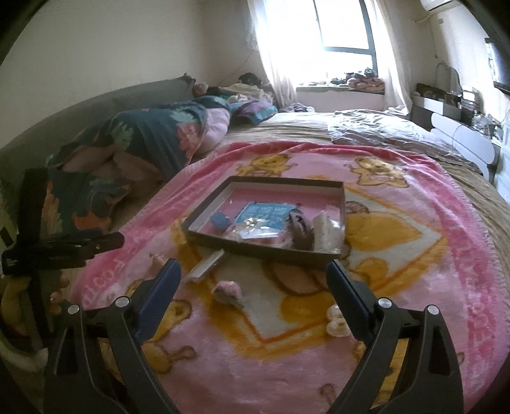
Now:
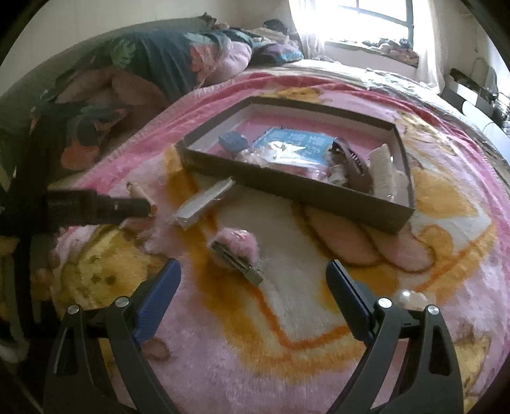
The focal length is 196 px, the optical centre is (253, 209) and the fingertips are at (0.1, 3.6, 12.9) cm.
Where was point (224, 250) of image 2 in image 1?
[221, 293]
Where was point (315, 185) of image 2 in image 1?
[274, 250]
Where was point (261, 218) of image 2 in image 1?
[242, 273]
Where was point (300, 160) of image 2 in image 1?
[265, 232]
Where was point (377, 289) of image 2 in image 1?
[319, 307]
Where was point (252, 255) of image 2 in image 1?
[238, 294]
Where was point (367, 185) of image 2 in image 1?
[309, 243]
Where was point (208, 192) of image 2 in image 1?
[208, 260]
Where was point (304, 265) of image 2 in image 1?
[270, 298]
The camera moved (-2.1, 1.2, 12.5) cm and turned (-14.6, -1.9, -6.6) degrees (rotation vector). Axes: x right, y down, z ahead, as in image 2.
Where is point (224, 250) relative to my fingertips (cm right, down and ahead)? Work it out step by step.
Same point in image 1: (221, 293)
Lens distortion: too large to triangulate
Estimated depth ≈ 14.1 cm
Right of the camera = (x − centre x) × depth ÷ focal length = (224 − 253) × 14.1 ÷ 196 = -2.1 cm
Down from the camera = (y − centre y) × depth ÷ focal length = (250 − 209) × 14.1 ÷ 196 = 2.9 cm
Offset = (right, down, depth) − fingertips = (-2.1, 2.9, 14.1) − (0.1, 3.6, 12.9) = (-2.2, -0.7, 1.2) cm
If I closed now, would that point be between the fingertips? maybe
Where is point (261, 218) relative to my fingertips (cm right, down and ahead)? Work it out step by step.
Same point in image 1: (242, 273)
Lens distortion: small
With the camera's turn undone = (242, 273) rotated by (14.6, 1.9, 6.6) degrees = (245, 220)
Disparity in x = 245 − 261 = -16 px
Pixels from centre = 245 − 253 = -8 px
Depth = (focal length × move right − pixels from centre × move ahead) ÷ disparity = (196 × (-2.1) − (-8) × 12.5) ÷ (-16) = (-411.6 − (-100)) ÷ (-16) = -311.6 ÷ (-16) = 19.5 cm
Right of the camera = (x − centre x) × depth ÷ focal length = (261 − 253) × 19.5 ÷ 196 = 0.8 cm
Down from the camera = (y − centre y) × depth ÷ focal length = (218 − 209) × 19.5 ÷ 196 = 0.9 cm
Offset = (right, down, depth) − fingertips = (0.8, 0.9, 19.5) − (0.1, 3.6, 12.9) = (0.7, -2.7, 6.6) cm
If I closed now, would that point be between the fingertips? no
